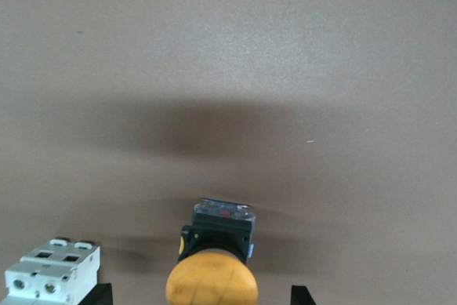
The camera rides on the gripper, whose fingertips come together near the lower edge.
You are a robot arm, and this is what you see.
Question: Before approaching the yellow button at x=211, y=291, how far must I move horizontally and vertically to be lined up? In cm, please. Roughly is fine.
Answer: 0cm right and 2cm up

Question: The yellow button at x=211, y=291 — depth? In cm, please. Roughly is fine.
Answer: 12cm

